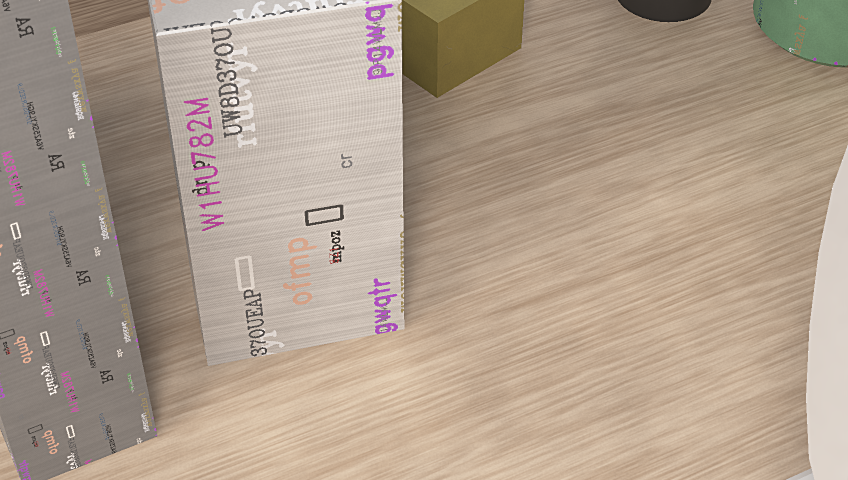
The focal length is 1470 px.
What distance separates the spot at pixel column 365, row 197 from the camera?
Answer: around 23.2 in
What distance separates the spot at pixel column 183, row 353 from the camera?
Answer: around 25.2 in
What distance separates the spot at pixel column 425, row 156 from the camera?
Answer: around 28.8 in
